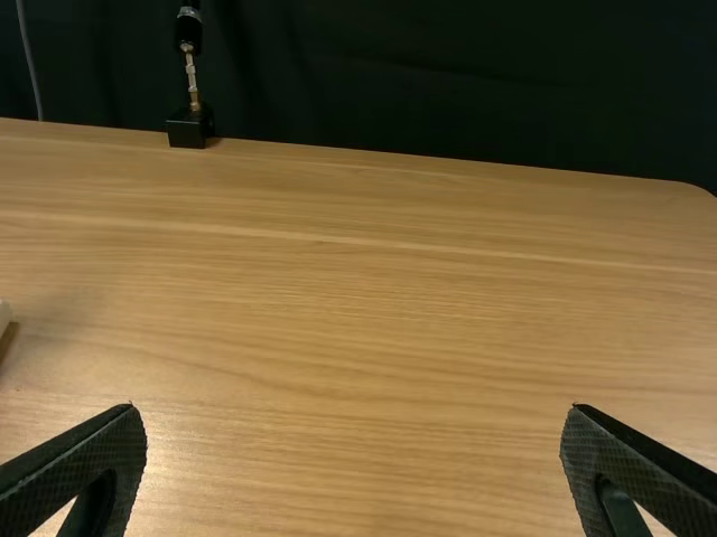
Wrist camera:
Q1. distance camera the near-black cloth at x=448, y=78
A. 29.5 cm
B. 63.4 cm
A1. B

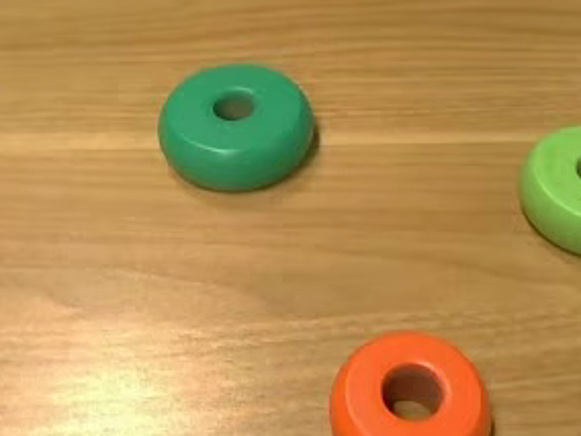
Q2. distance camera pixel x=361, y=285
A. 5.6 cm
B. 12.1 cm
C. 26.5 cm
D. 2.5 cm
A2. C

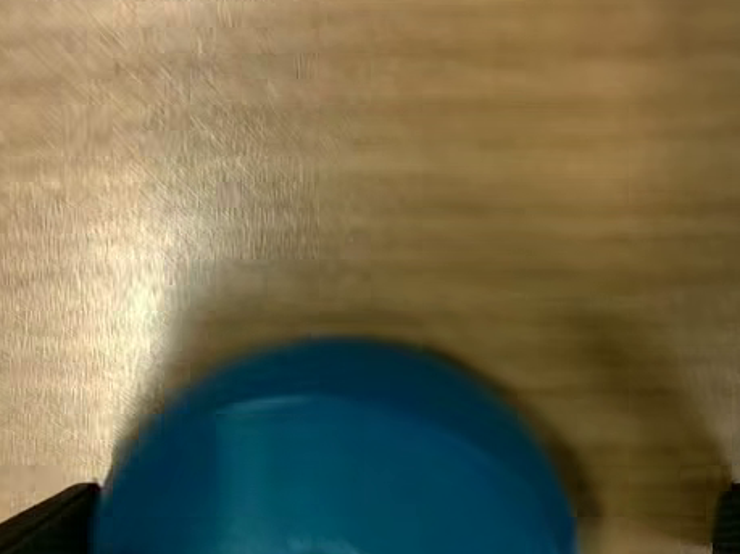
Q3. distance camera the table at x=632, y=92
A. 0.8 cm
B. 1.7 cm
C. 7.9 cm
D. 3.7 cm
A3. C

